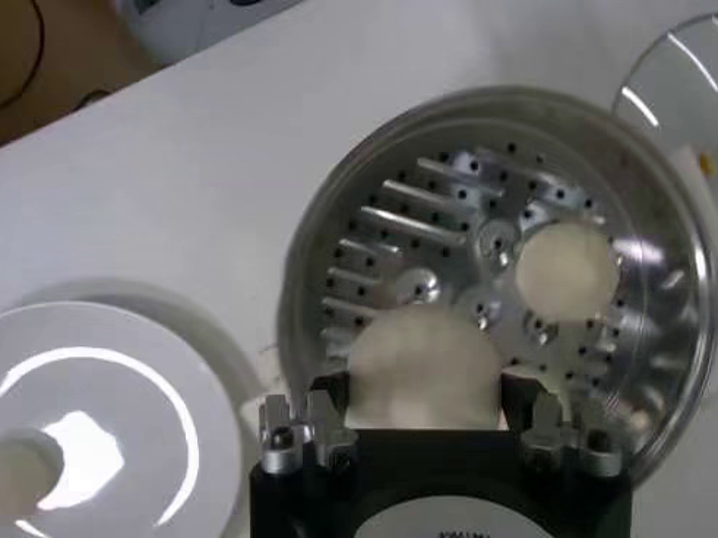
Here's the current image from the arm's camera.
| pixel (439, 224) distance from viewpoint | 366 mm |
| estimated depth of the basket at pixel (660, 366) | 341 mm |
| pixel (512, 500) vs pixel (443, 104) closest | pixel (512, 500) |
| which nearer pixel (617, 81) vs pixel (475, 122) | pixel (475, 122) |
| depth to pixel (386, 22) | 503 mm |
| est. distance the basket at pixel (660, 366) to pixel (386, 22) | 415 mm |
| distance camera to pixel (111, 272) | 501 mm |
